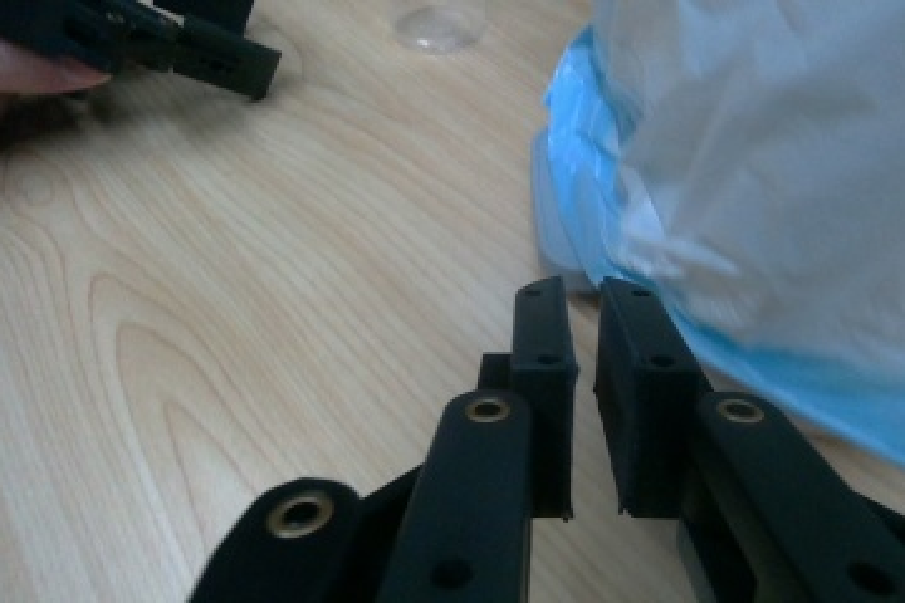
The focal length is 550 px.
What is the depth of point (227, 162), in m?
0.234
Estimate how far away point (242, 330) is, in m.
0.185
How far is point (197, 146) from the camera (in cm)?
23.9
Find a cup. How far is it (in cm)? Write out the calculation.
Pixel: (436, 26)
Opposite edges: (393, 26), (483, 26)
Apparent size = 483 - 393 = 90 px
Physical size ≈ 4.9 cm
Distance from the camera = focal length * physical size / apparent size = 550 * 4.9 / 90 = 29.9 cm
